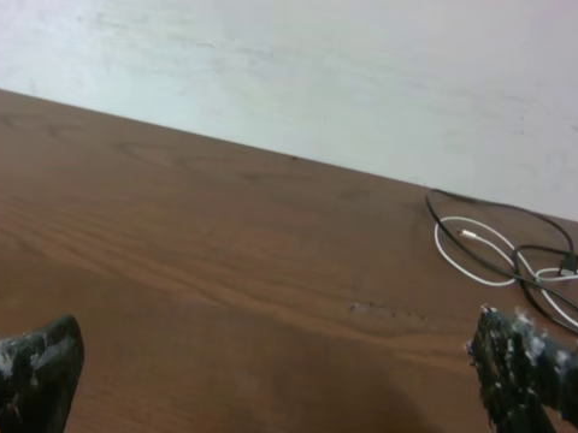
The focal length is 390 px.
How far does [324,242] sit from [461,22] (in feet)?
1.10

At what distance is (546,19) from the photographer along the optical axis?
0.49 metres

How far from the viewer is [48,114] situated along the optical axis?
59.9 centimetres

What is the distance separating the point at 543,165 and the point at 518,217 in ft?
0.26

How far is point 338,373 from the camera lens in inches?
11.61

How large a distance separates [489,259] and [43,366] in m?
0.48

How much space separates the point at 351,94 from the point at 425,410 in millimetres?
424

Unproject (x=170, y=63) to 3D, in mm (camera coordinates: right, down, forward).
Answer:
(-182, -235, 587)

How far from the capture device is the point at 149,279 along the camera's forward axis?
34.1cm

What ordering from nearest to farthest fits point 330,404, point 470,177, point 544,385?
point 544,385, point 330,404, point 470,177

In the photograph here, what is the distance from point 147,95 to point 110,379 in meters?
0.48

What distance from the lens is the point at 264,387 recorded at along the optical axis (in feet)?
0.90

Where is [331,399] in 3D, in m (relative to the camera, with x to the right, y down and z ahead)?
(0.030, 0.129, 0.275)

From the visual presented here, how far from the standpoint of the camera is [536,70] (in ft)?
1.69

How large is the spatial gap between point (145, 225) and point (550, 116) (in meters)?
0.54

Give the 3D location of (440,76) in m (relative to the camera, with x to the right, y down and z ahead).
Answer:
(0.204, -0.190, 0.537)

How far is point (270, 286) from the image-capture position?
0.36 meters

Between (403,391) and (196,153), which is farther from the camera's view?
(196,153)

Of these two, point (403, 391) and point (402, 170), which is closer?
point (403, 391)

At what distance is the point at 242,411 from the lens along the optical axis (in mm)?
256

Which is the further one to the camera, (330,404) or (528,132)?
(528,132)

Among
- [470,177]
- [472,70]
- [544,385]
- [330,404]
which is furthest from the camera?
[470,177]

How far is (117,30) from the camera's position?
0.58 metres
